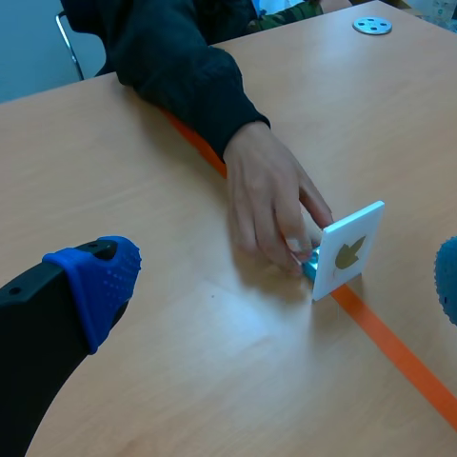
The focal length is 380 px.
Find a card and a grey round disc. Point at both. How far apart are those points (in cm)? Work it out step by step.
Card: pixel (347, 242), depth ~ 29.0 cm
Grey round disc: pixel (370, 24), depth ~ 66.6 cm
Offset across the image ~ 40.9 cm
Depth offset = 66.6 - 29.0 = 37.6 cm
Straight-line distance = sqrt(offset across the image**2 + depth offset**2) = sqrt(40.9**2 + 37.6**2) = 55.6 cm
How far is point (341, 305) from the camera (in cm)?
33.0
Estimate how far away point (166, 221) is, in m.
0.382
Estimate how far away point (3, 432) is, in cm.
6.8
